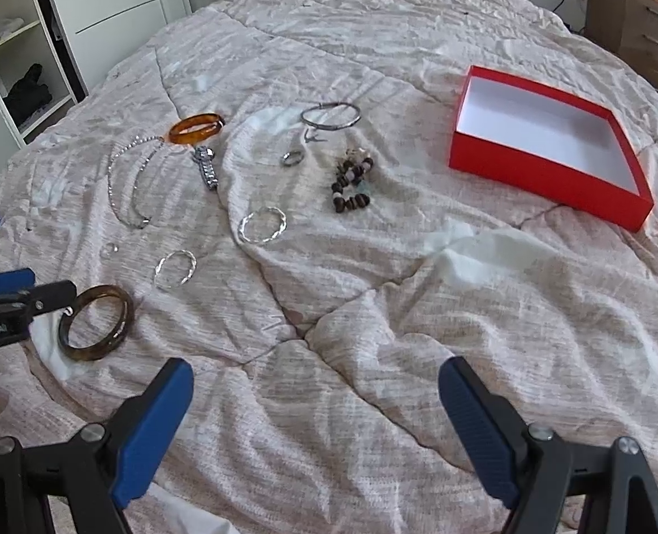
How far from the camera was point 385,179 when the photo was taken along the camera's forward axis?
0.282 meters

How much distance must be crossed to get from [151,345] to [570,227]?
0.341 meters

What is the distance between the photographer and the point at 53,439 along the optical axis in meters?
0.146

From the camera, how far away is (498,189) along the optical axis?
10.61 inches

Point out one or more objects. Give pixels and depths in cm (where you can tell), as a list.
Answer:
- thin silver bangle (330, 115)
- brown beaded bracelet (347, 178)
- metal watch band (206, 168)
- pink quilt (377, 335): 19.9 cm
- red box (549, 170): 23.7 cm
- long silver chain necklace (129, 189)

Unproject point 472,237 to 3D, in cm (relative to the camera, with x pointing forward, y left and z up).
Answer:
(22.8, -10.0, 2.0)

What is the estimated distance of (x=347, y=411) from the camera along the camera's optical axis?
168 mm

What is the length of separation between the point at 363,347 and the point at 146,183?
29.9cm

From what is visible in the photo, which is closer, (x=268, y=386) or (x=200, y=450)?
(x=200, y=450)

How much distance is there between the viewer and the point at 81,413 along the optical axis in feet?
0.607

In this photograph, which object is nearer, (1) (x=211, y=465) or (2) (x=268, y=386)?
(1) (x=211, y=465)

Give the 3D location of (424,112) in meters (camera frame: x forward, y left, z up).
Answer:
(0.357, -0.110, 0.175)

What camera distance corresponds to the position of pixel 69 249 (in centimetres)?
29.1

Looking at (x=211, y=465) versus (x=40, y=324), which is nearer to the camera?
(x=211, y=465)

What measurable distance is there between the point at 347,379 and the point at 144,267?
8.01 inches

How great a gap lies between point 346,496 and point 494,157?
0.876 feet

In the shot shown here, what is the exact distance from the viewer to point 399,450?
0.147 m

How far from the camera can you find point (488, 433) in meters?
0.072
